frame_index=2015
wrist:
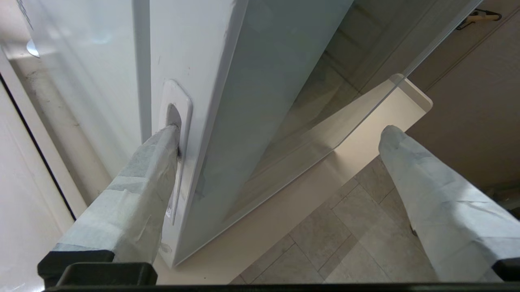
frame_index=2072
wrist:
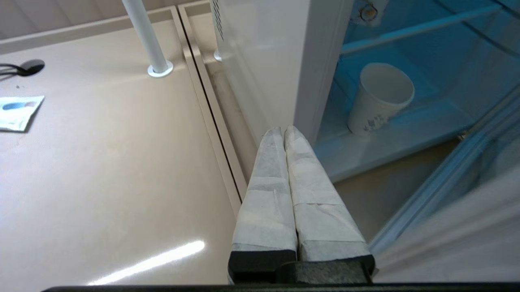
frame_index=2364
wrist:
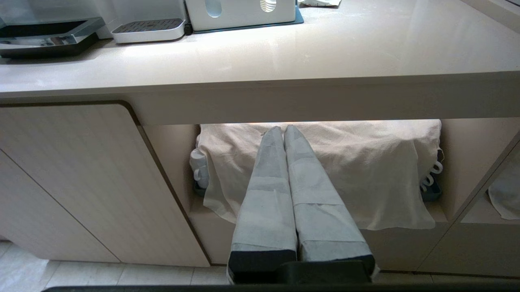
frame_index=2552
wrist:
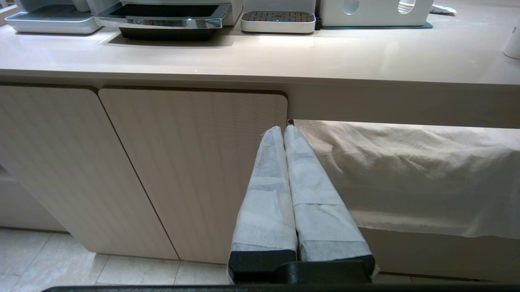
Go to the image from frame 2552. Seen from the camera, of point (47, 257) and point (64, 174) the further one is point (47, 257).
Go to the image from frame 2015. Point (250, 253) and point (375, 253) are 1354mm apart.
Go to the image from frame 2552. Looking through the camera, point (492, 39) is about 625mm away.
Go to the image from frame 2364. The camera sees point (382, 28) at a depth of 612mm.
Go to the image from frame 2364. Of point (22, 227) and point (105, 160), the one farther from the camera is point (22, 227).
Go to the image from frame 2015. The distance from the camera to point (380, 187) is 1712mm.
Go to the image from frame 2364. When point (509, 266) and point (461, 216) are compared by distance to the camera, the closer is point (461, 216).
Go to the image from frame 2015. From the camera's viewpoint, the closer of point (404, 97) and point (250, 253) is point (250, 253).
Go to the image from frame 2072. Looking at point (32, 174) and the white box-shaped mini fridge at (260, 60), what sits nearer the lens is the white box-shaped mini fridge at (260, 60).
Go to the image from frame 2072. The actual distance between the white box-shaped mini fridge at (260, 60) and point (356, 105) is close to 186mm.
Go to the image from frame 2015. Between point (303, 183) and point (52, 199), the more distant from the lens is point (303, 183).
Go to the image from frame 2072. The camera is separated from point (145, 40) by 517mm.
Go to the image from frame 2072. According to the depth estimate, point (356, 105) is 382mm from the camera.
